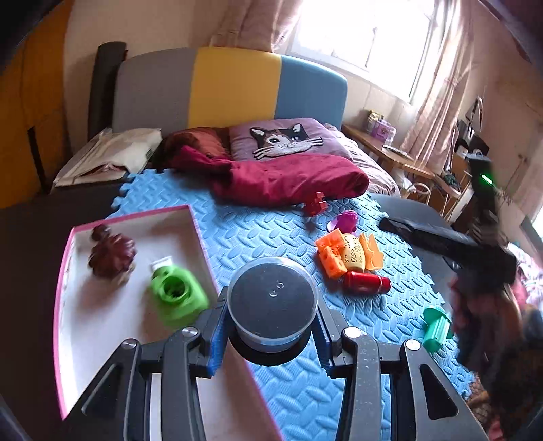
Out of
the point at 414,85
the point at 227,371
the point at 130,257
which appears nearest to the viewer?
the point at 227,371

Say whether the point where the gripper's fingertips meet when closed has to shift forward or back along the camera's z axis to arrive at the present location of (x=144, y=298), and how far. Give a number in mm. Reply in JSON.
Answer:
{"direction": "forward", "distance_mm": 60}

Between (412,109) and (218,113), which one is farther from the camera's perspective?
(412,109)

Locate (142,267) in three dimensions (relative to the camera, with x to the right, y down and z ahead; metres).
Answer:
(-0.153, 0.037, 0.215)

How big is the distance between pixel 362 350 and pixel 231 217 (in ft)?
0.911

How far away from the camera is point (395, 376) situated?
57mm

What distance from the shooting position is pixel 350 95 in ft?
3.504

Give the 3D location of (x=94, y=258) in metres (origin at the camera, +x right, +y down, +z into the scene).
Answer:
(-0.194, 0.024, 0.169)

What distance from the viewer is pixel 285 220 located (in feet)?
1.100

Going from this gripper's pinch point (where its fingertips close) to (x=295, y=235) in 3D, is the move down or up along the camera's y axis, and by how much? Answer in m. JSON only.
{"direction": "up", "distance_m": 0.037}

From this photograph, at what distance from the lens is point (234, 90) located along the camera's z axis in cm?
71.3

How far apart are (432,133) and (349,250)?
167.7 centimetres

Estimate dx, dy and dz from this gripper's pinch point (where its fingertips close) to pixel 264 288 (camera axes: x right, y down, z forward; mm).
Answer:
(-2, -12, -40)

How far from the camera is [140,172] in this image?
1.594 ft

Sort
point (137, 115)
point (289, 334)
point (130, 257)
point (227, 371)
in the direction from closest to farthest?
point (289, 334) → point (227, 371) → point (130, 257) → point (137, 115)

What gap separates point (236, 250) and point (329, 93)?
95.9 centimetres

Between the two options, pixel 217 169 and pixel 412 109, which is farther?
pixel 412 109

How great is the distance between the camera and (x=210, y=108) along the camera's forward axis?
0.734 m

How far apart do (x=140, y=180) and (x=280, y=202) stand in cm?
27.8

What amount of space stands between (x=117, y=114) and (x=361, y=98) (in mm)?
1452

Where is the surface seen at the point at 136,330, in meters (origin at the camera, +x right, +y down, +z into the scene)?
(-0.135, 0.094, 0.163)

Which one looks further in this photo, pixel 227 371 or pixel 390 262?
pixel 390 262

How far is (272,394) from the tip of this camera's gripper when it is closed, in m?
0.114

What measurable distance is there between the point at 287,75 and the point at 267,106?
18.1 cm

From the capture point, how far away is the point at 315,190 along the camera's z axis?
1.214 feet

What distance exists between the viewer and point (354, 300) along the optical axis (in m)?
0.250

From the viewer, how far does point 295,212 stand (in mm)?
357
